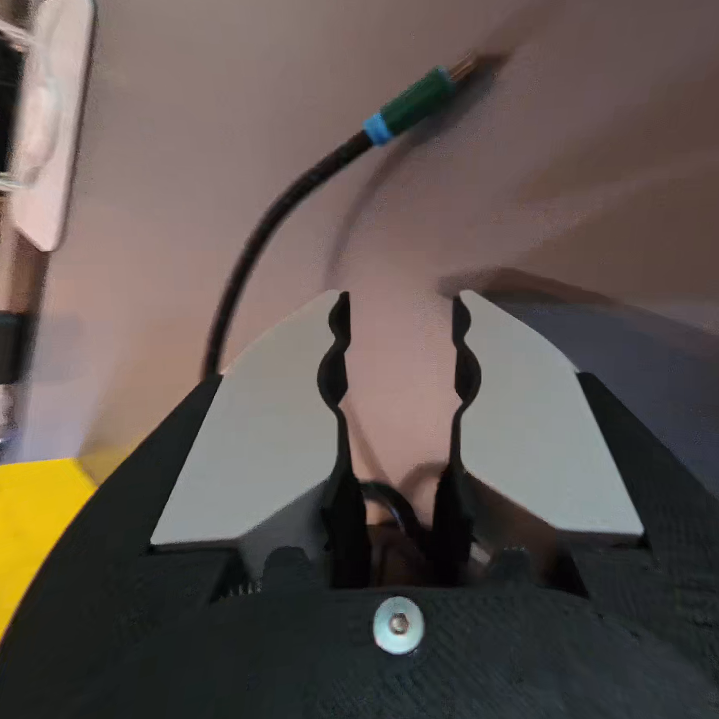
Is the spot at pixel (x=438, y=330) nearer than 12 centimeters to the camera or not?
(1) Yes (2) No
(2)

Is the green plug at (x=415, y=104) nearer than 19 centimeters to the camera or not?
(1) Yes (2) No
(1)

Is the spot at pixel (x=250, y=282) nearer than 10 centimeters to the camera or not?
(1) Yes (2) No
(2)

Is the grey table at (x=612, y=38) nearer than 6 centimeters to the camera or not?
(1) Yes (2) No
(2)

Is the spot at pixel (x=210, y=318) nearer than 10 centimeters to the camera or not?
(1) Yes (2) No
(2)

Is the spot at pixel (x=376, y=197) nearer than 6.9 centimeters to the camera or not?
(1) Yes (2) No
(2)

